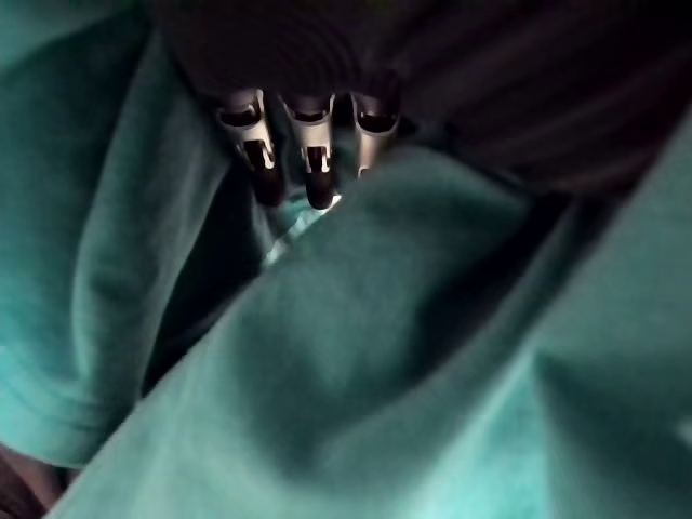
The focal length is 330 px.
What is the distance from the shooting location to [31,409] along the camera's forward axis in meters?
0.061

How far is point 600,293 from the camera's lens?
0.049m

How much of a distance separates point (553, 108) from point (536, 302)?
0.099 ft

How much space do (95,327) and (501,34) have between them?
0.270ft

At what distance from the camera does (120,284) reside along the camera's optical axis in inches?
2.41

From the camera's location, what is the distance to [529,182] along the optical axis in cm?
5.9

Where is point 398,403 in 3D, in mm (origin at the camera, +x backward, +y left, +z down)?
(-52, -7, 22)

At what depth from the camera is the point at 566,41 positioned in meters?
0.043

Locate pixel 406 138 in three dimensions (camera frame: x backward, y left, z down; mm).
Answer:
(-64, -10, -26)

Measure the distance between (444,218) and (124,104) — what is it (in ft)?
0.191

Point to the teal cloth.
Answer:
(411, 356)

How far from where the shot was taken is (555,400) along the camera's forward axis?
5.0 cm

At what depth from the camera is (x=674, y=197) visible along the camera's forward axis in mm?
48

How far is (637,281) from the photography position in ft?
0.156

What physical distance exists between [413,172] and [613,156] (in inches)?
1.25
